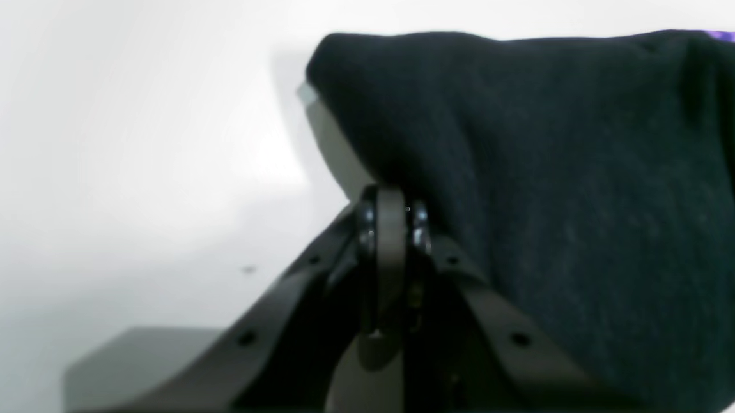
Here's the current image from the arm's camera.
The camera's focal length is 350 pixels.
Question: the depth at the spot at (43, 335)? [centimeters]
Answer: 10.6 cm

Question: How much distance separates the camera from the spot at (501, 230)? [centimeters]
Answer: 12.1 cm

Question: What is the distance between the camera and the spot at (203, 207)? [centimeters]
Answer: 11.7 cm

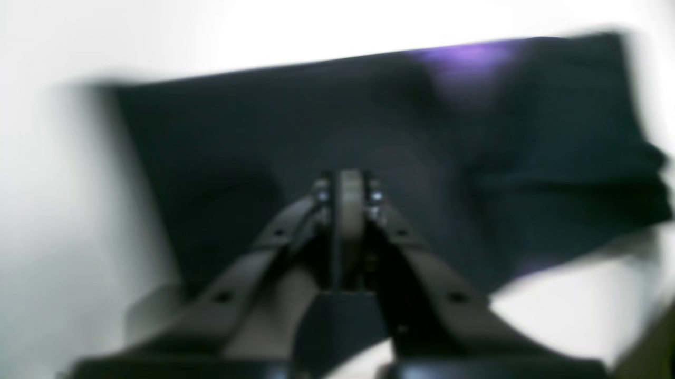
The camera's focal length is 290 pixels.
Question: the depth at the spot at (527, 272)? [centimeters]
Answer: 23.3 cm

Question: How much distance separates the camera from the spot at (165, 349)? [centimeters]
Answer: 4.9 cm

Question: What is the distance between the camera and the spot at (306, 92)? [centimeters]
Answer: 18.6 cm

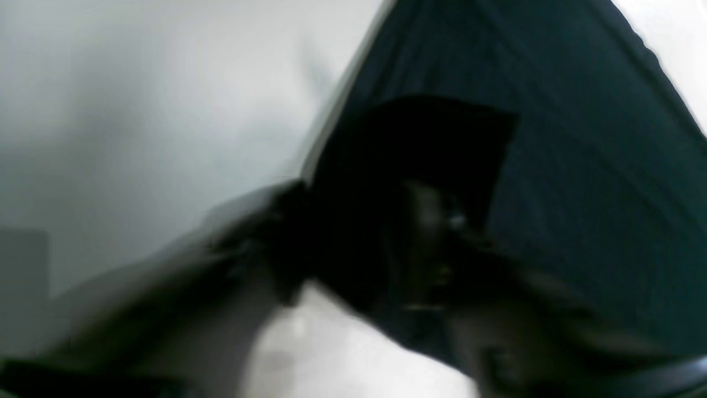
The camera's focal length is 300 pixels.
Question: the depth at the spot at (25, 302)? [centimeters]
Answer: 8.9 cm

Question: How much distance separates the camera from the spot at (505, 58)? [centimeters]
Answer: 19.3 cm

Question: What is the distance between the camera and the spot at (353, 106)? [centimeters]
Answer: 13.3 cm

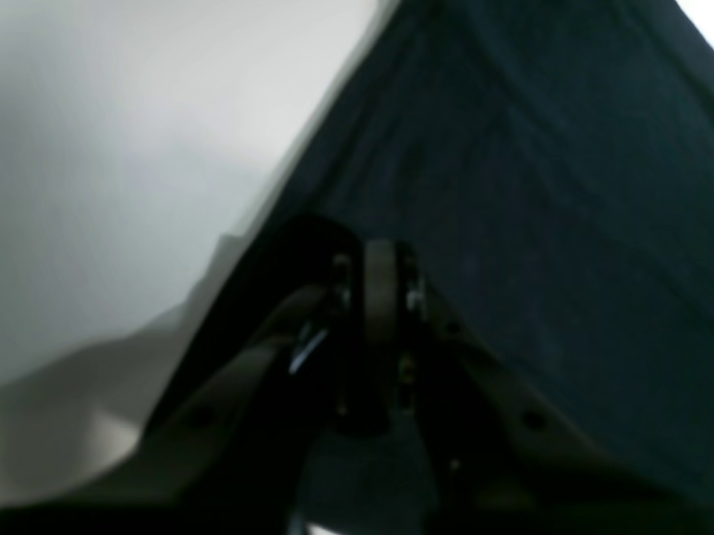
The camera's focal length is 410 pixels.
Question: the depth at the spot at (243, 262)? [centimeters]
Answer: 13.8 cm

Question: How much distance separates the camera from the spot at (113, 366)? [centimeters]
Answer: 12.2 cm

Question: What is the distance between the camera and the spot at (649, 299)? [centimeters]
Answer: 22.1 cm

